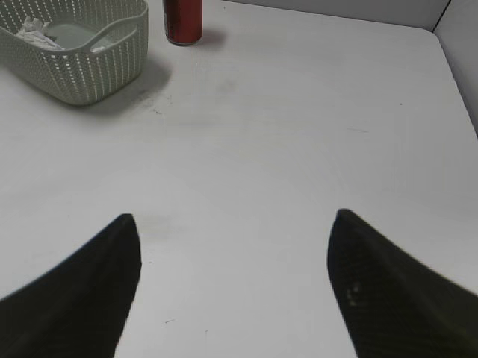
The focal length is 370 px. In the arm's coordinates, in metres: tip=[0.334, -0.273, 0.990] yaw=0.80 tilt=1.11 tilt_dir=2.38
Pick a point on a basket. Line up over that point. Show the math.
Basket: at (80, 76)
Spot straight below the gripper: below the picture
Error right in the picture: about -0.160 m
Error up in the picture: about 0.259 m
Picture right, in the arm's axes = (cos(yaw), sin(yaw)) = (cos(0.80), sin(0.80)) = (0.697, 0.717)
Picture up, in the arm's axes = (-sin(yaw), cos(yaw)) = (-0.717, 0.697)
Move = error right * picture right + error up * picture up = -0.160 * (0.697, 0.717) + 0.259 * (-0.717, 0.697) = (-0.297, 0.066) m
New position = tip + move = (0.334, -0.273) + (-0.297, 0.066) = (0.037, -0.207) m
Distance to move = sqrt((-0.297)^2 + 0.066^2) = 0.304 m
Lined up before moving (within 0.02 m)? 0.304 >= 0.02, so no
